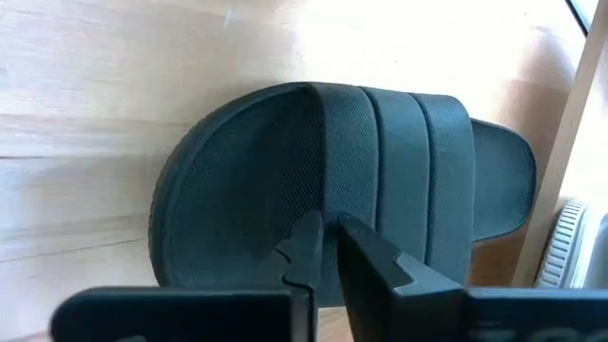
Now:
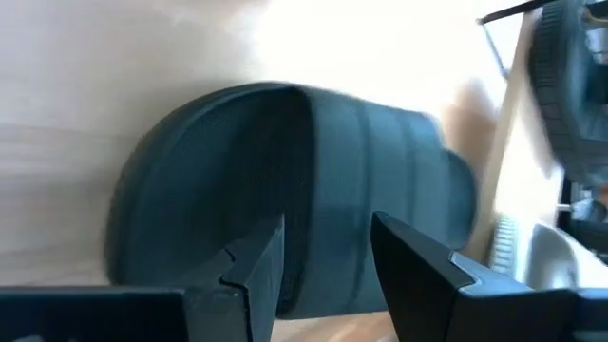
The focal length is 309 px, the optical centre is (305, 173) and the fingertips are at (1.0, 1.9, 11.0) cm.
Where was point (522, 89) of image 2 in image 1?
[604, 55]
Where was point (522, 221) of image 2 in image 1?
[594, 206]
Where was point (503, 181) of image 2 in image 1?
[573, 164]
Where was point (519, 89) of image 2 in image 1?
[600, 56]
